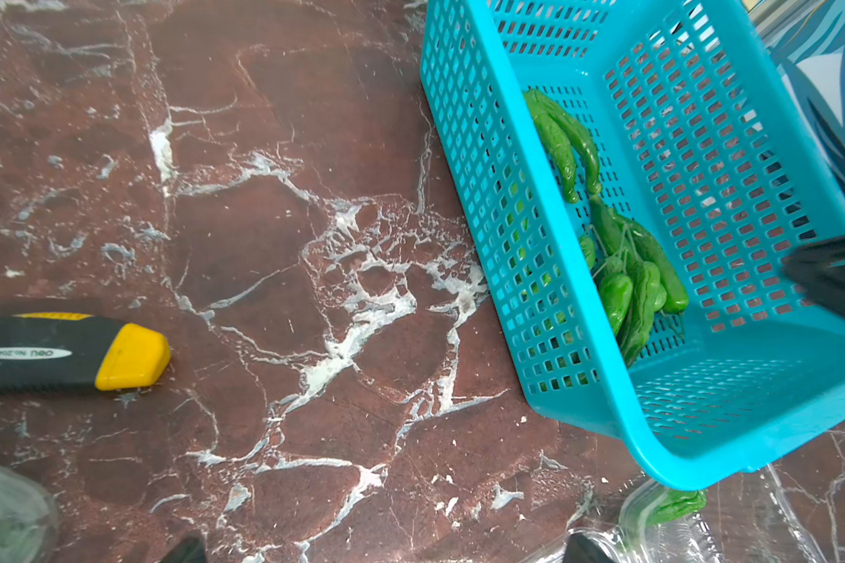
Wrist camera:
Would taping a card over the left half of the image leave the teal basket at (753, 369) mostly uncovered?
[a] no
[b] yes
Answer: b
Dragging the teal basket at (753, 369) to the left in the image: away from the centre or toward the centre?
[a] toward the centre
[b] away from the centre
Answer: a
